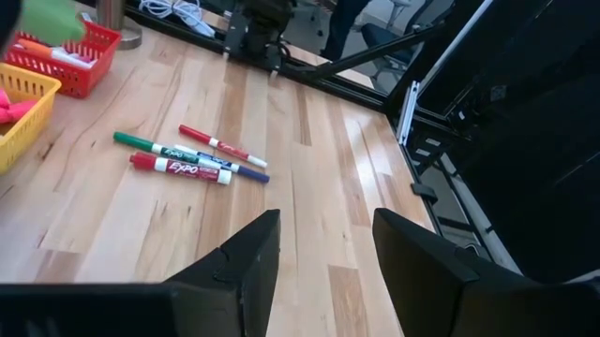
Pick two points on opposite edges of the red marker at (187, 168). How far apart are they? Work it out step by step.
Actual size ≈ 12.1 cm
Edge pixels: (129, 159), (230, 176)
Apparent size = sqrt((230 - 129)^2 + (176 - 159)^2) = 102 px
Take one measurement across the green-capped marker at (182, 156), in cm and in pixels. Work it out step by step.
Actual size ≈ 13.6 cm
Edge pixels: (113, 135), (220, 168)
Apparent size = sqrt((220 - 113)^2 + (168 - 135)^2) = 112 px
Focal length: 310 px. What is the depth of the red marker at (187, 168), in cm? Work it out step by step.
Depth = focal length * actual size / apparent size = 310 * 12.1 / 102 = 36.8 cm
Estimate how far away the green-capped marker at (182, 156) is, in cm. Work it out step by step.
Depth = focal length * actual size / apparent size = 310 * 13.6 / 112 = 37.6 cm
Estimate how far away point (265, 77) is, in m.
0.645
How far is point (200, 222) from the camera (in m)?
0.357
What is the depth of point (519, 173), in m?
2.070
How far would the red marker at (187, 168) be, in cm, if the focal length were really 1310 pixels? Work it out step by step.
Depth = focal length * actual size / apparent size = 1310 * 12.1 / 102 = 155.4 cm
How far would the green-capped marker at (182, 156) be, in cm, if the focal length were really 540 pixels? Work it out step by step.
Depth = focal length * actual size / apparent size = 540 * 13.6 / 112 = 65.6 cm
